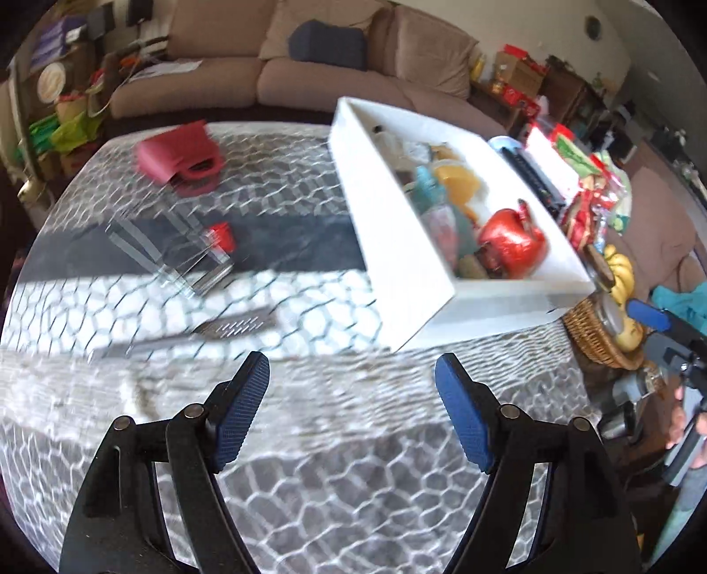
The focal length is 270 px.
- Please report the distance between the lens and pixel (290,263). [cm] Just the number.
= 28.7
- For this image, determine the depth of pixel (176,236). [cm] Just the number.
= 26.6
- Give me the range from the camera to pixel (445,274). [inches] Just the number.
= 7.0
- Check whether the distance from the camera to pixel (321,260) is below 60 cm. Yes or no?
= Yes
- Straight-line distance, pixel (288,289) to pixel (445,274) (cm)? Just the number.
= 15.5
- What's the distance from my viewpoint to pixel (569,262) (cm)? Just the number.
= 31.5
